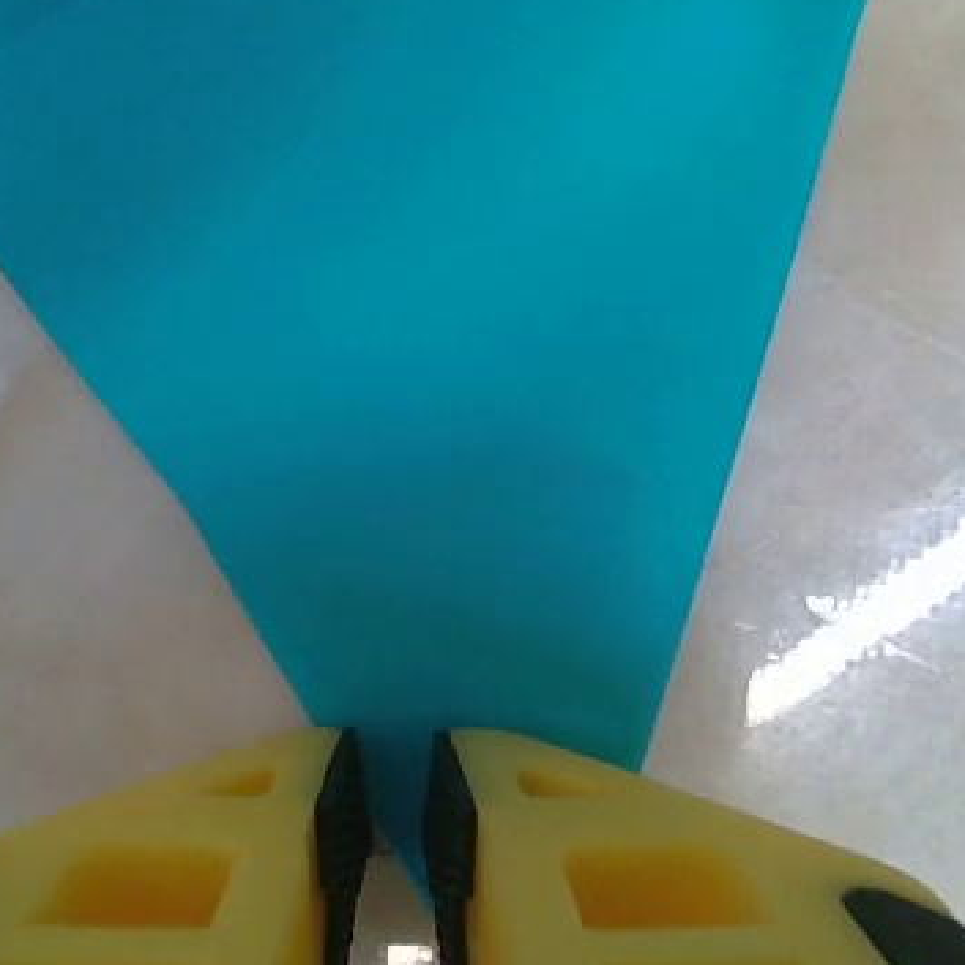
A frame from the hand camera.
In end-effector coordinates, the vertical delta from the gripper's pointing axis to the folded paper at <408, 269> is 4cm up.
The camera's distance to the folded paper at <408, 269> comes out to 9cm.
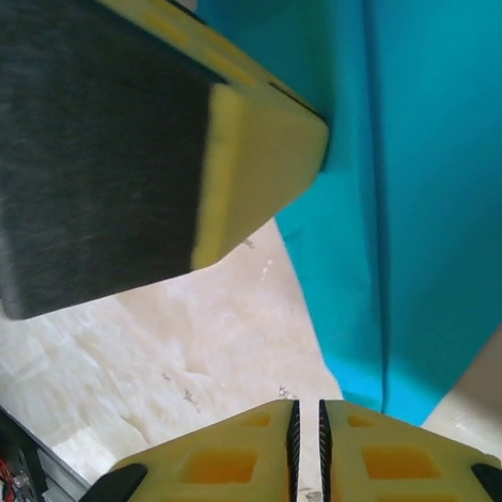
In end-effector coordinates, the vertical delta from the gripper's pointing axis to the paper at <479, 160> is 5cm up.
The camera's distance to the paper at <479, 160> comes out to 8cm.
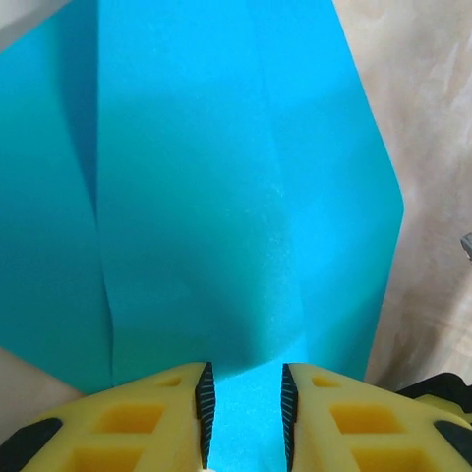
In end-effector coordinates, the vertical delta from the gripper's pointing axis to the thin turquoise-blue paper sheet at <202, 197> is 4cm up.
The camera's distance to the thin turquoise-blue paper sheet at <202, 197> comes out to 8cm.
